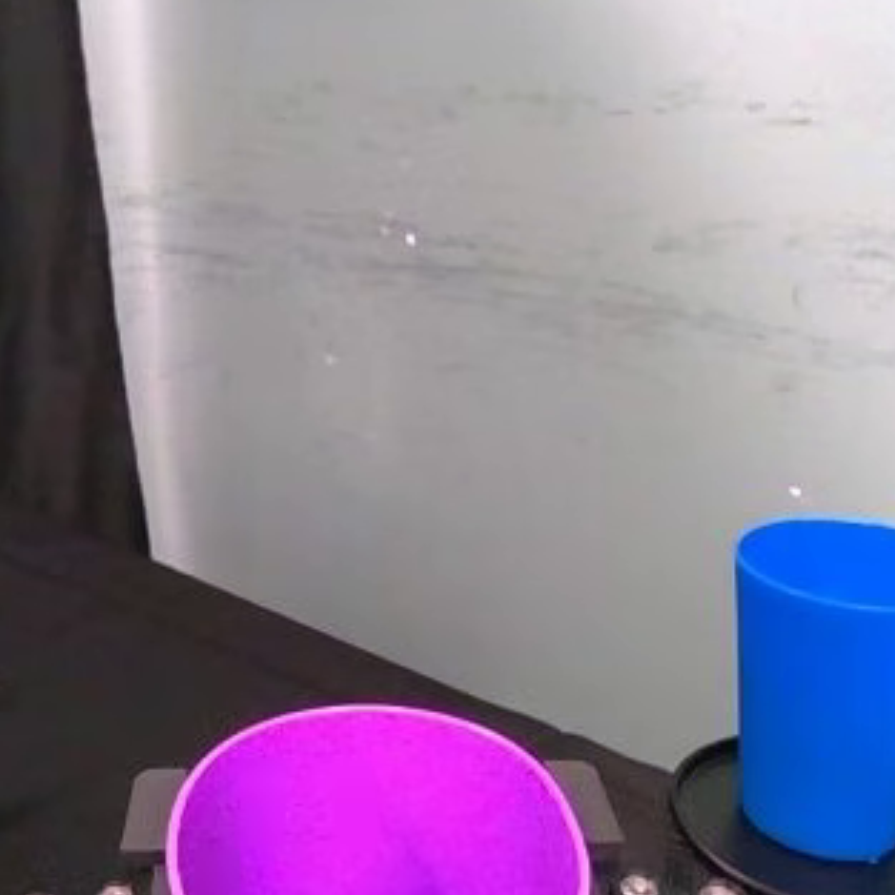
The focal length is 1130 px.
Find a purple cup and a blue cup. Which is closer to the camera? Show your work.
Purple cup: pixel (378, 867), depth ≈ 16.6 cm
Blue cup: pixel (853, 610), depth ≈ 27.9 cm
Depths: 16.6 < 27.9
Answer: purple cup
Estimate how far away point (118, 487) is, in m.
1.099
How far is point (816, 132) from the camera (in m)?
0.674
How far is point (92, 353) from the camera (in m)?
1.068
